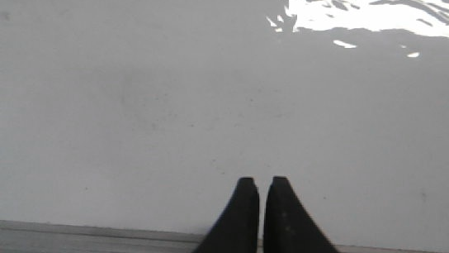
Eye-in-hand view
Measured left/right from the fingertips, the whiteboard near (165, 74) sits 4 cm left.
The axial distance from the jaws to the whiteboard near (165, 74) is 7 cm.
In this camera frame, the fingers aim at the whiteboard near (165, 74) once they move up.
